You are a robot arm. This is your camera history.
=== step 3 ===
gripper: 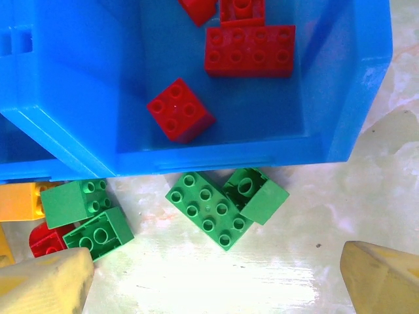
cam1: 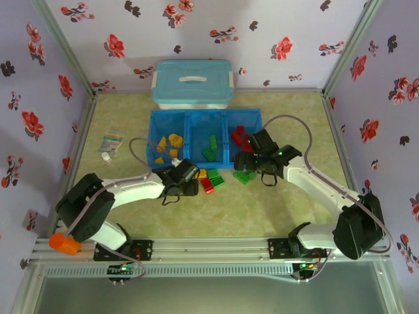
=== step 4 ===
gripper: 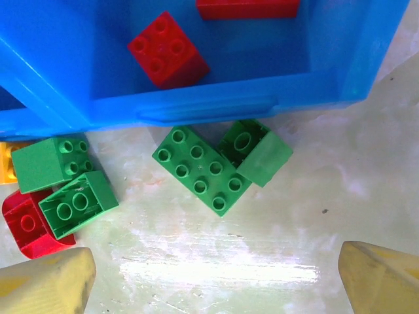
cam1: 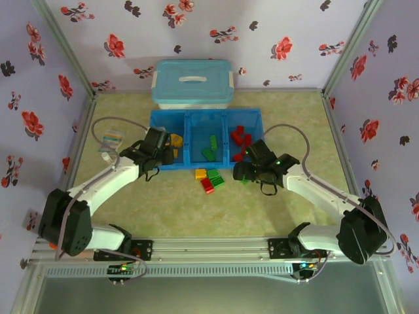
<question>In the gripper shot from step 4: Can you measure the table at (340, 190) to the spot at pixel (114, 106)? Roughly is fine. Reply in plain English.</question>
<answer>~15 centimeters</answer>
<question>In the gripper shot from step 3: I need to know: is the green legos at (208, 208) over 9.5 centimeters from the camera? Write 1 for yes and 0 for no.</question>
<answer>1</answer>
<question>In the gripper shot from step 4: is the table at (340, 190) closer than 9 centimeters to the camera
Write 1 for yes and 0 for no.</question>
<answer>0</answer>
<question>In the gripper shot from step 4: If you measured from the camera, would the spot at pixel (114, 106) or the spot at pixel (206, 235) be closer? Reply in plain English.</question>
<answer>The nearer one is the spot at pixel (114, 106).</answer>
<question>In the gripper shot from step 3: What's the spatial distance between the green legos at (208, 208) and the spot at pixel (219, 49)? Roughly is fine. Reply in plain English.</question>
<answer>Straight line: 12 centimeters.</answer>
